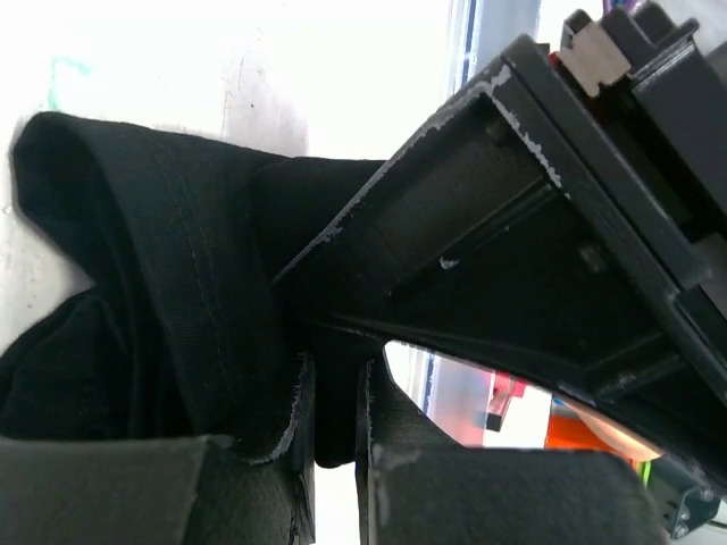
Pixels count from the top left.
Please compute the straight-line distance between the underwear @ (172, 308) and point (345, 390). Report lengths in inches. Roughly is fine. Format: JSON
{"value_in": 2}
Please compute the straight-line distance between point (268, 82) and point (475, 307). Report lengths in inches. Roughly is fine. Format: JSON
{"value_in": 4}
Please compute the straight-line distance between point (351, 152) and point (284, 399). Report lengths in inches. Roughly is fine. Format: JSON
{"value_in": 5}
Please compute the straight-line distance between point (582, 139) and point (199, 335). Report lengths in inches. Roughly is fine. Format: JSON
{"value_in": 3}
